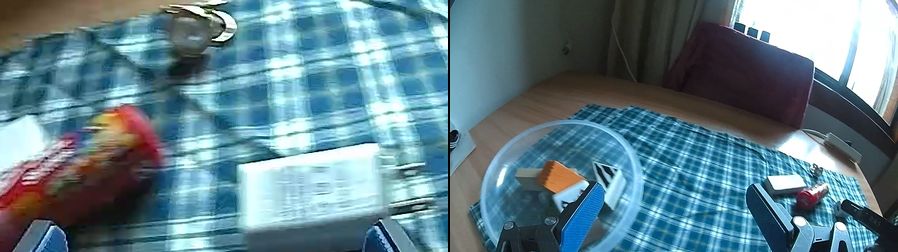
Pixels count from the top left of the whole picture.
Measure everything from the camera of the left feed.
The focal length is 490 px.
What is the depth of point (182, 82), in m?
0.225
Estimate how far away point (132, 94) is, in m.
0.228
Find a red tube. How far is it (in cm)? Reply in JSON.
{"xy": [57, 180], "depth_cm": 16.4}
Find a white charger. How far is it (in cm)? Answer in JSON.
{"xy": [312, 197], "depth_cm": 14.0}
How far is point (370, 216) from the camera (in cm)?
13.2
